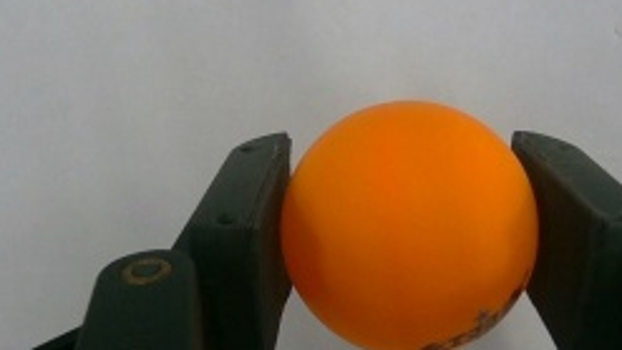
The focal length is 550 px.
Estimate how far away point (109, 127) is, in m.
0.158
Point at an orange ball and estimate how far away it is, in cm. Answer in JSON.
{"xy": [409, 212], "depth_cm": 8.2}
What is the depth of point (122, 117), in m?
0.157
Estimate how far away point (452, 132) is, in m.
0.086
